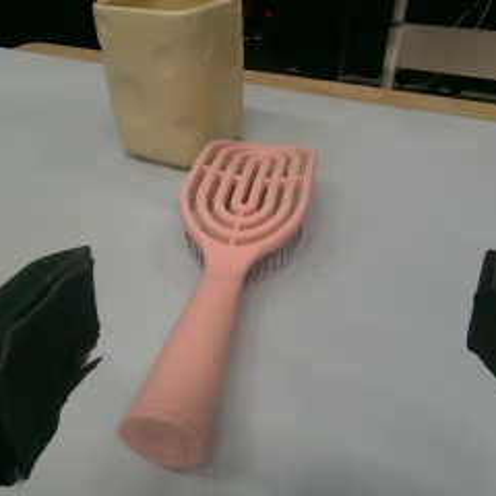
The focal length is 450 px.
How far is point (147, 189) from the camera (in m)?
0.32
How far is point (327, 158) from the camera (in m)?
0.35
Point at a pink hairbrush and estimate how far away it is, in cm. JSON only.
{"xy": [244, 197], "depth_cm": 25.9}
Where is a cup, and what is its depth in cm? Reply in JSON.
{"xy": [172, 40], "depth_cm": 27.6}
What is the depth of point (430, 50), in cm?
154.5
